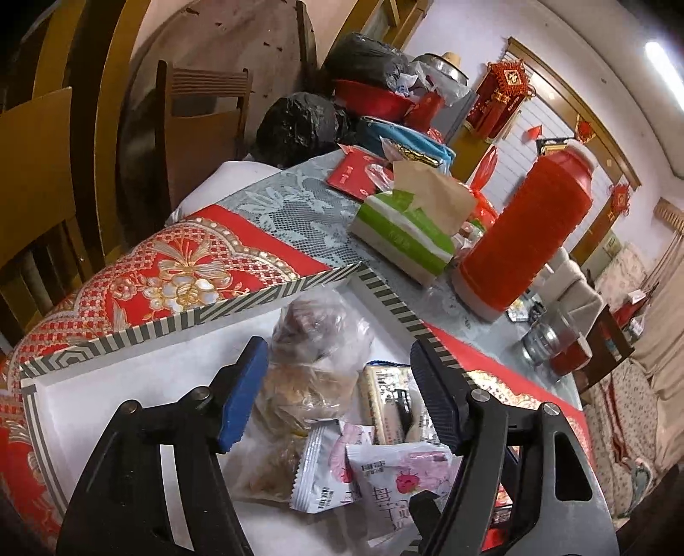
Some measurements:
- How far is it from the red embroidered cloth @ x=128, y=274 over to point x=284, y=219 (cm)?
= 23.0
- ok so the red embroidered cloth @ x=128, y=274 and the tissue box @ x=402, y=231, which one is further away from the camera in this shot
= tissue box
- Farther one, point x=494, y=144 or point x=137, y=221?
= point x=494, y=144
